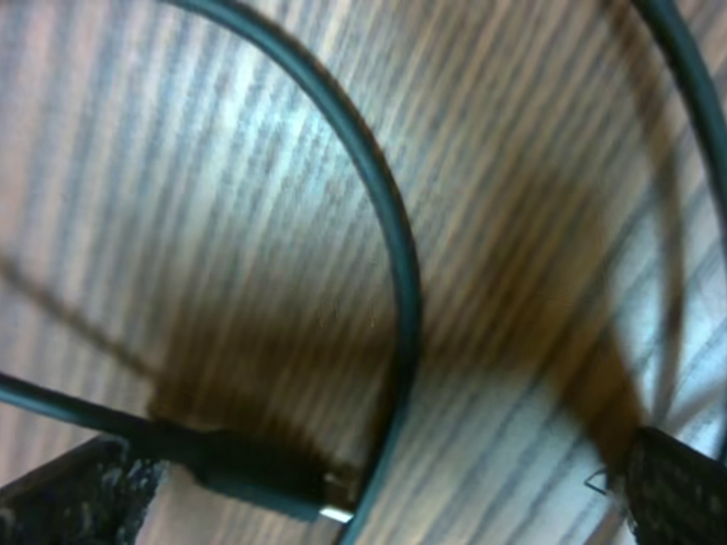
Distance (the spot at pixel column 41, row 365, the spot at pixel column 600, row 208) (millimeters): 113
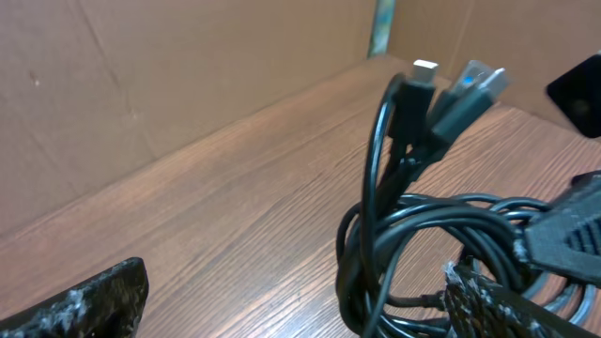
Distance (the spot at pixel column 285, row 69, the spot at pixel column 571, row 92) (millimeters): 630
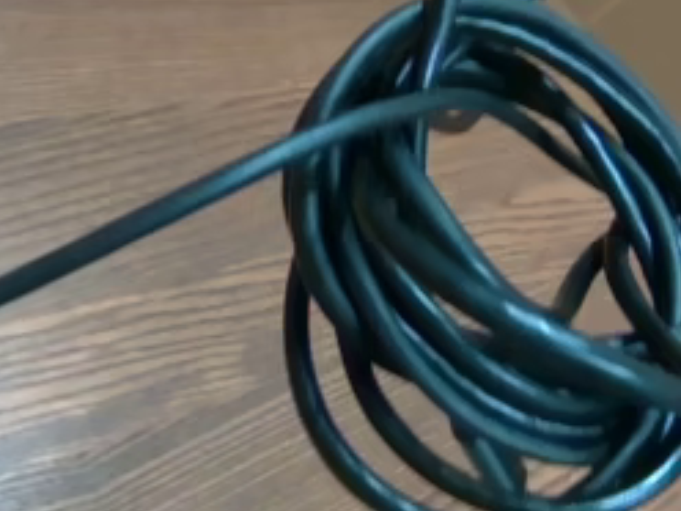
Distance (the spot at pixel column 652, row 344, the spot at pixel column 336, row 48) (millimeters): 561
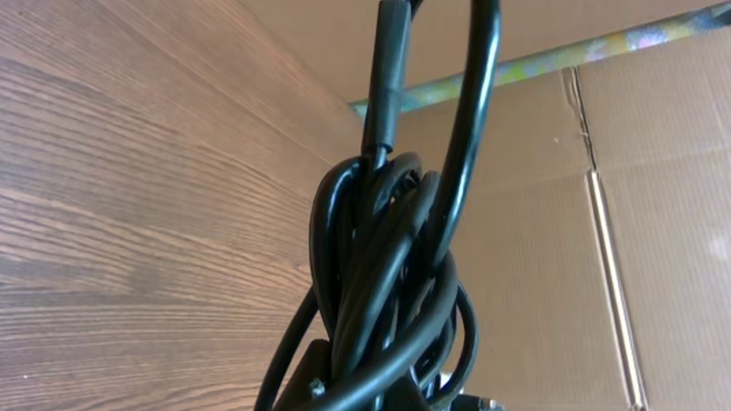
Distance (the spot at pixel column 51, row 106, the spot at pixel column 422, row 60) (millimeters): 619
